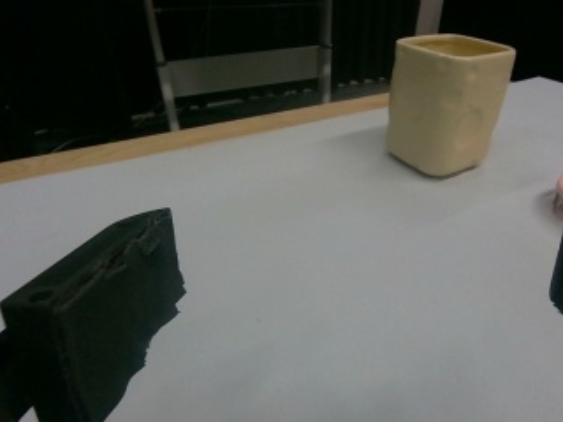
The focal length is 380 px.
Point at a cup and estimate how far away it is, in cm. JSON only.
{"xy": [447, 101], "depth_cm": 31.3}
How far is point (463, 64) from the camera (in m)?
0.296
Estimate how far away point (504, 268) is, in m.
0.264
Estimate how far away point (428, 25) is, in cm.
201.8
